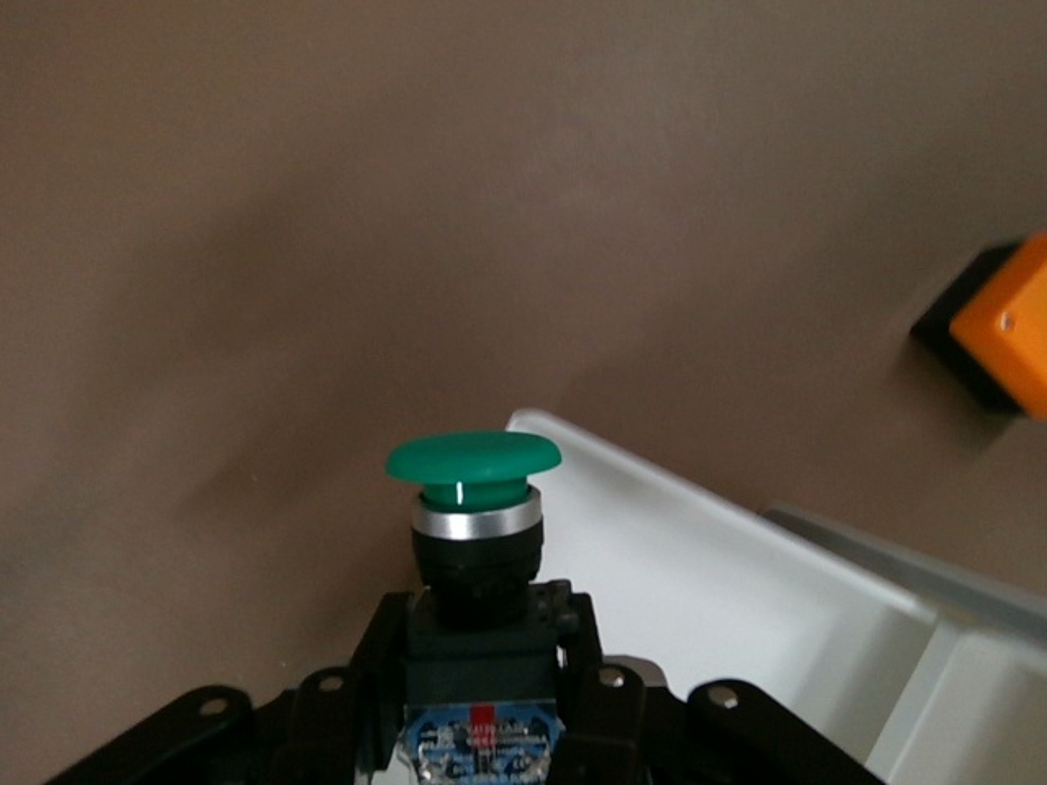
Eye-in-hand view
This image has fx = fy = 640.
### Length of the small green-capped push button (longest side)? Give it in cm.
about 3.3 cm

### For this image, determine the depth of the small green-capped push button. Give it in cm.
about 13.2 cm

